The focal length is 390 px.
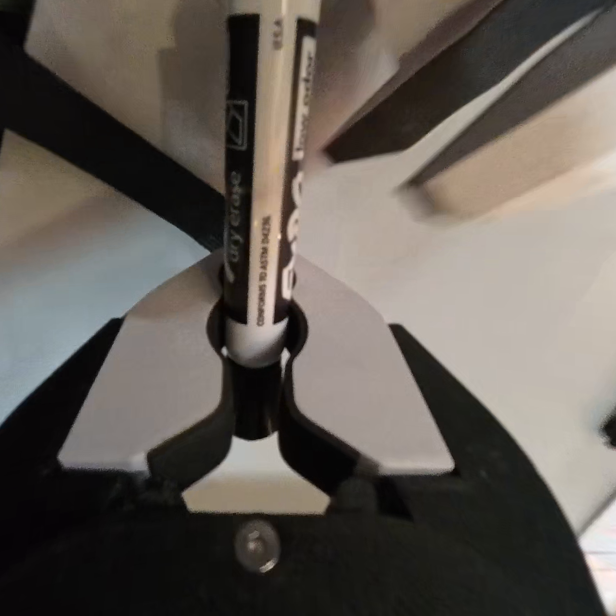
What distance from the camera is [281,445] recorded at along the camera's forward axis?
0.084 m

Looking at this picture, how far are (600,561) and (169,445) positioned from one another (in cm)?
58.7

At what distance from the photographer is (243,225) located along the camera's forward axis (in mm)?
83

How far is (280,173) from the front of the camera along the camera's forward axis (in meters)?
0.078

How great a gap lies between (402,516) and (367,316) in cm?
4.8

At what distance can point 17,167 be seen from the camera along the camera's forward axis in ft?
0.385

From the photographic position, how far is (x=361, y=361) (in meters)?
0.088

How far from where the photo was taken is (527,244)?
230 millimetres

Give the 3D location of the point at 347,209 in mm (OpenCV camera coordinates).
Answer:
(16, -45, 176)

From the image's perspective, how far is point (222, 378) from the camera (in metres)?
0.080

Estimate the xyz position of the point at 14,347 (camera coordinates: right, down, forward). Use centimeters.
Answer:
(-12.0, 1.6, 14.4)

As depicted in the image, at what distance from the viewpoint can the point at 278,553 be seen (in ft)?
0.174

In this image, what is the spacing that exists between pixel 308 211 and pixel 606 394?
0.297 m

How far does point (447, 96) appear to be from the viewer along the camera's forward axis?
0.322 feet

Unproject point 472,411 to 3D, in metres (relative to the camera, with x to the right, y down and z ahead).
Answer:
(0.030, 0.019, 0.081)
